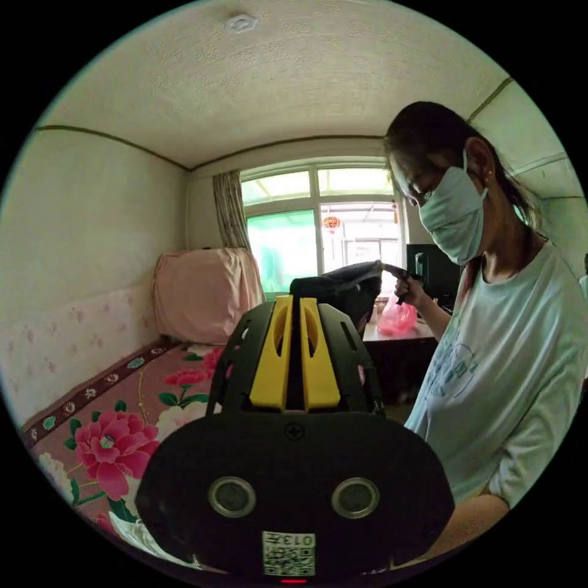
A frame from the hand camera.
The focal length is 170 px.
quick check: the surface at (270, 250) or the surface at (400, 345) closer to cam?
The surface at (400, 345).
Report the point-to-point distance between the surface at (400, 345) and the surface at (292, 212). Don't use digits.
One hundred seventy-seven centimetres.
Could you estimate how far the surface at (242, 256) is from the camera? Don't use digits.
One hundred seventy-five centimetres.
Depth estimate for the surface at (320, 163), please. Don't use digits.
One hundred sixty-two centimetres.
How far into the scene is the surface at (292, 212), counting from the camera? Don't use digits.
One hundred eighty-five centimetres.
distance from camera to the surface at (183, 229)? Don't use digits.
One hundred ninety-one centimetres.
